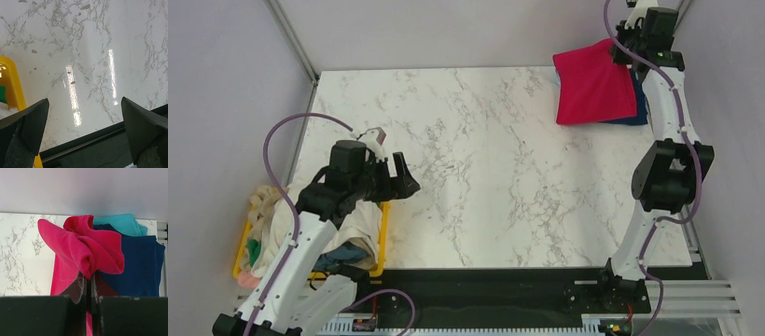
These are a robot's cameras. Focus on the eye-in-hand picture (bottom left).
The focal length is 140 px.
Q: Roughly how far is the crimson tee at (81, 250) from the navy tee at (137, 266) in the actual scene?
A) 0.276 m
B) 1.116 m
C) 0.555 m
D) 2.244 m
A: A
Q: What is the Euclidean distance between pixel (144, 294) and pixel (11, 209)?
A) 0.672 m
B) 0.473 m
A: B
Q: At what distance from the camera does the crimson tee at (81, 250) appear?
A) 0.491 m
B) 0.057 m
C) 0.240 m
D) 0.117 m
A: D
